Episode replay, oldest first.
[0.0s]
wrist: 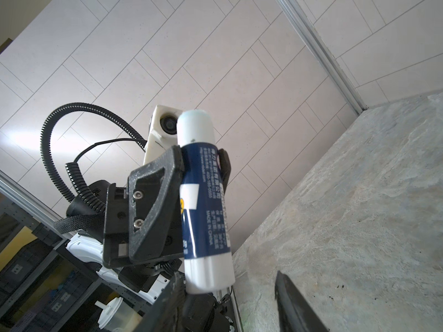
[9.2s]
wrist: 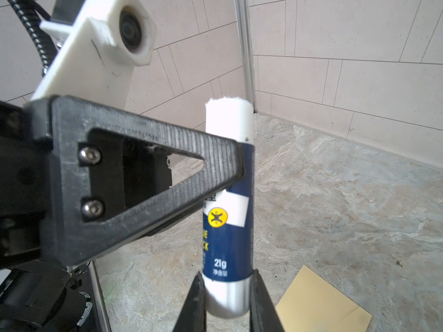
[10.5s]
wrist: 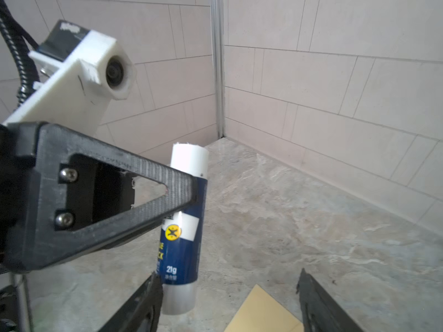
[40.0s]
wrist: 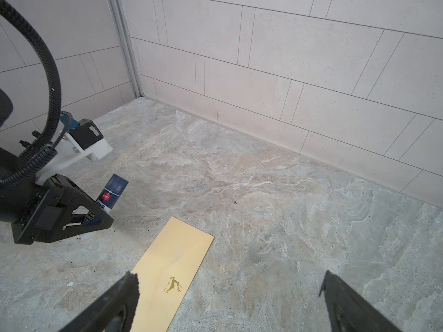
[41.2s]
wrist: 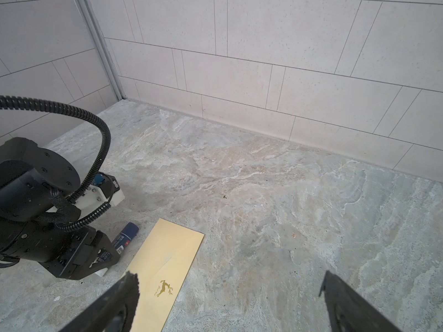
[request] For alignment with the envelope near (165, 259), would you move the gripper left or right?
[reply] left
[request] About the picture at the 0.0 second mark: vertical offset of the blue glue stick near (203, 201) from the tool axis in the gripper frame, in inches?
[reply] 1.3 inches up
